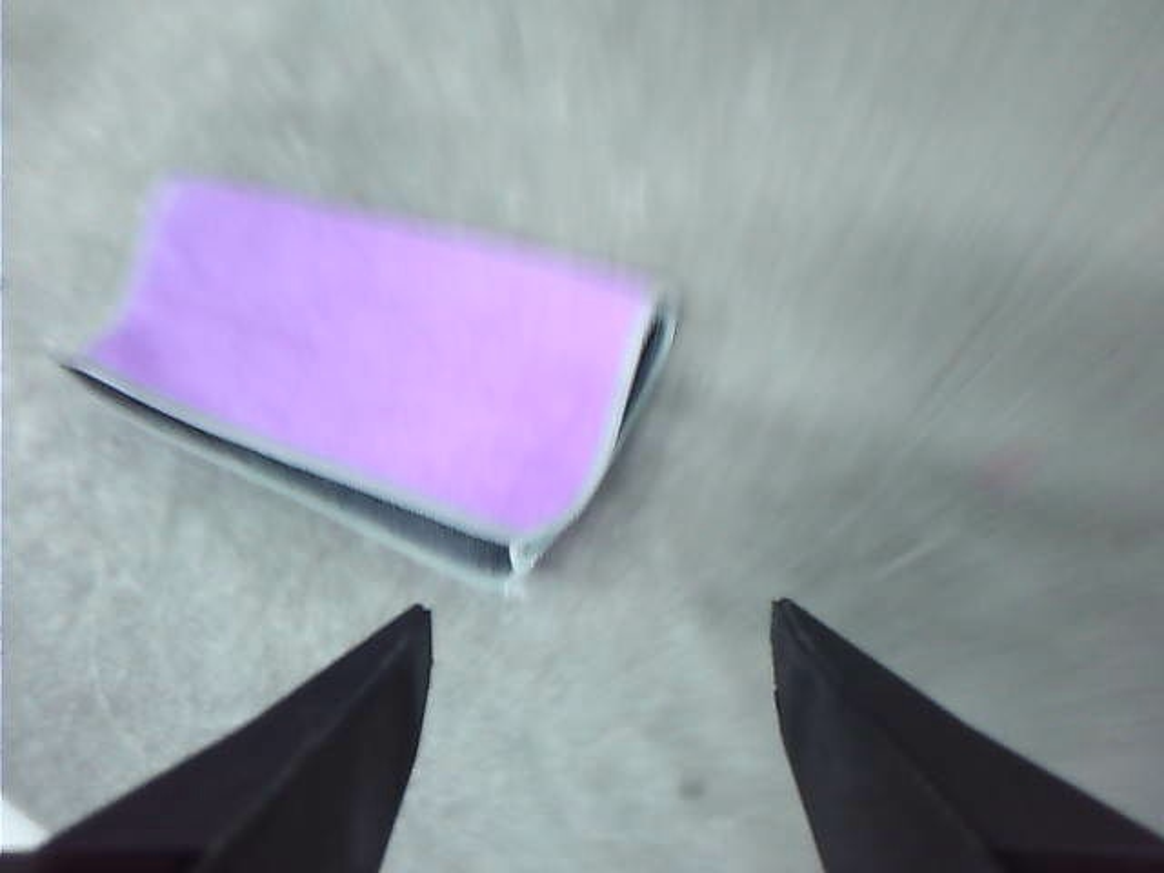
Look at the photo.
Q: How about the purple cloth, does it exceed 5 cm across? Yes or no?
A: yes
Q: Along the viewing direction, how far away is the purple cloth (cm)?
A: 30 cm
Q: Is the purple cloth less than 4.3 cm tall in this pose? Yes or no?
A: yes
